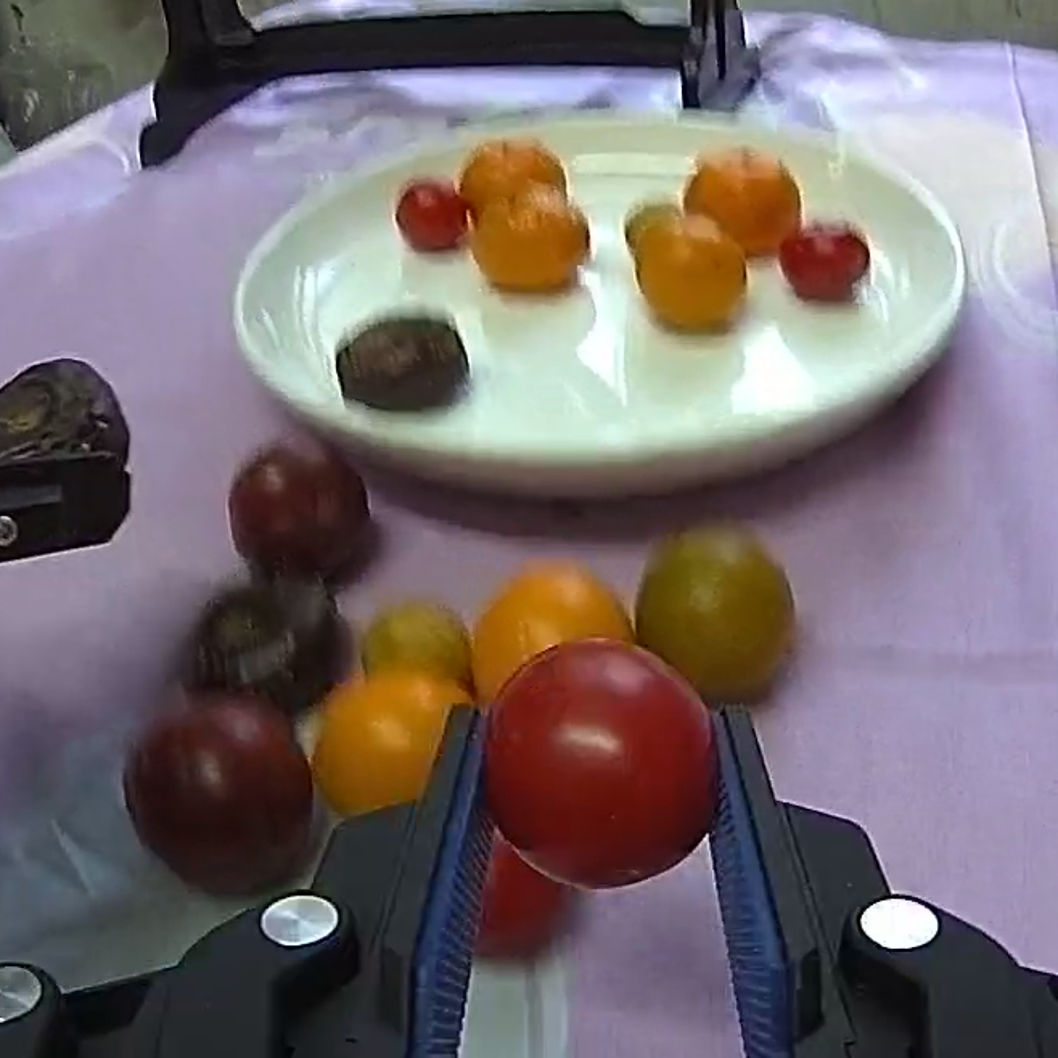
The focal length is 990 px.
Q: When you look at this photo, can you tell me which of the two, the red tomato or the dark fruit located at (55, 405), is positioned farther away from the camera that took it?
(a) the red tomato
(b) the dark fruit
A: (b)
Q: the red tomato broader than 1 cm
(a) Yes
(b) No
A: (a)
Q: What's the distance to the green fruit located at (714, 610) from the camera position?
(a) 21.3 cm
(b) 43.6 cm
A: (a)
